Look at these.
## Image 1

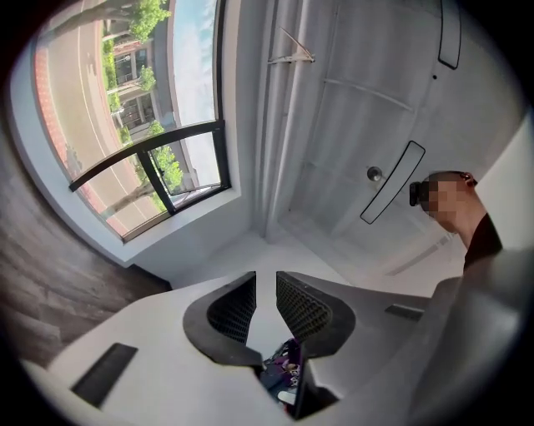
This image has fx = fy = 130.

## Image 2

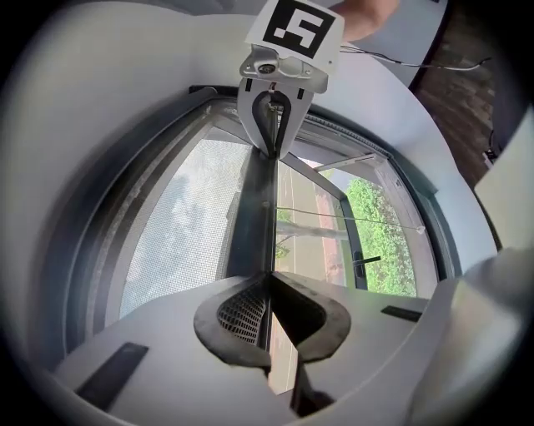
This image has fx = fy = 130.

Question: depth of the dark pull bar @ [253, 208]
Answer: Approximately 0.13 metres.

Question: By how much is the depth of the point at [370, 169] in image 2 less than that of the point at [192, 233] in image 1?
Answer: 0.93 metres.

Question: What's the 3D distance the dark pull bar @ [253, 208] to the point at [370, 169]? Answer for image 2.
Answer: Approximately 0.73 metres.

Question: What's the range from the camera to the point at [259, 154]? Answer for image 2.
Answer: Approximately 0.16 metres.

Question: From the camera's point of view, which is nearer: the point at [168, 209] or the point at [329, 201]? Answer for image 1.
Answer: The point at [168, 209].

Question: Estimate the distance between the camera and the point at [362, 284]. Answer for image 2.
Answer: Approximately 0.45 metres.

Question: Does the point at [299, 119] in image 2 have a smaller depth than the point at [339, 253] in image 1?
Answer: Yes.

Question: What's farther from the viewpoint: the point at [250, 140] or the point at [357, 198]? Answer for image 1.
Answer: The point at [357, 198].

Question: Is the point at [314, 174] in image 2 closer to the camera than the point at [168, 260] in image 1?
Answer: Yes.

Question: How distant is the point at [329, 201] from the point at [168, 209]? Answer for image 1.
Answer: Approximately 2.67 metres.

